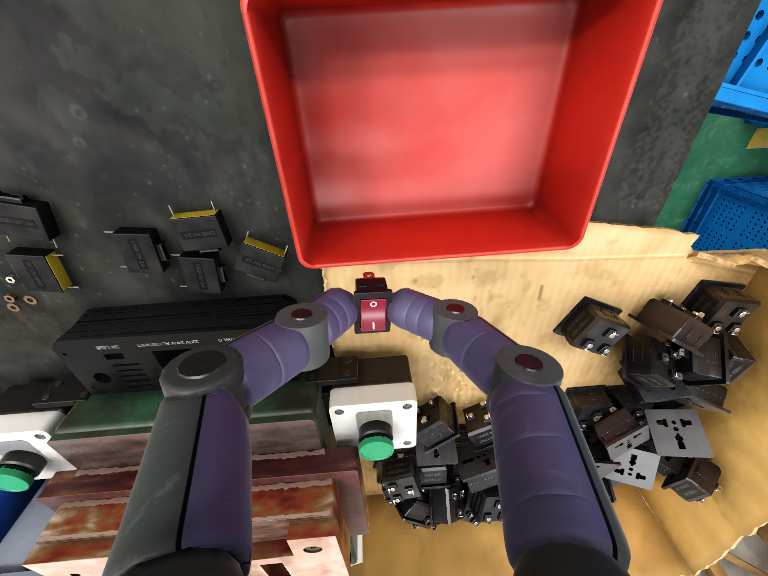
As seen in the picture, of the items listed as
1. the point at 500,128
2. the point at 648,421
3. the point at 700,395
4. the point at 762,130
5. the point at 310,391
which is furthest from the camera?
the point at 762,130

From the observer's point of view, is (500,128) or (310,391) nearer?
(500,128)

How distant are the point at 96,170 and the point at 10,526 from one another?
421 millimetres

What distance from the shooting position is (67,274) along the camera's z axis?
24.3 cm

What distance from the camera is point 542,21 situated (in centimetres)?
17.3

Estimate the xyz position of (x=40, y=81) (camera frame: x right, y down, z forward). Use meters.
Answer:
(-0.184, -0.111, 0.176)

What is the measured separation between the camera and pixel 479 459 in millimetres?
346

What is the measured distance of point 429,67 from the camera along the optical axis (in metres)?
0.18

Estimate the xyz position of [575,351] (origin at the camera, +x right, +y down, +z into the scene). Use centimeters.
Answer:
(19.0, 6.3, 32.6)

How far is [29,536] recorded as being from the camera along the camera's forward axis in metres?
0.33

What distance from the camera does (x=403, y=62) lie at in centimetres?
17.9

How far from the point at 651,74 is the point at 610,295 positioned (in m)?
0.17

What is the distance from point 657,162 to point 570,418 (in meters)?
0.24

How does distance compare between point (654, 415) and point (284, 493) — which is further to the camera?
point (654, 415)

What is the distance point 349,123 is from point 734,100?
321 millimetres

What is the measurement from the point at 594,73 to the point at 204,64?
20.1 centimetres

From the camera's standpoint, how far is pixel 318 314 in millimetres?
111

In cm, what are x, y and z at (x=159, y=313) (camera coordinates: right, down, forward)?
(-17.2, 2.0, 25.2)

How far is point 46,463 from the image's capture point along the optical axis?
0.902 feet

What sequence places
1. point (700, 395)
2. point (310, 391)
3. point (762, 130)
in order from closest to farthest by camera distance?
point (310, 391), point (700, 395), point (762, 130)

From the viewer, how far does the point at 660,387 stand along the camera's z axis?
0.32 meters

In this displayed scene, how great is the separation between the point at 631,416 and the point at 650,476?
8.7 cm

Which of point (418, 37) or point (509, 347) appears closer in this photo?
point (509, 347)
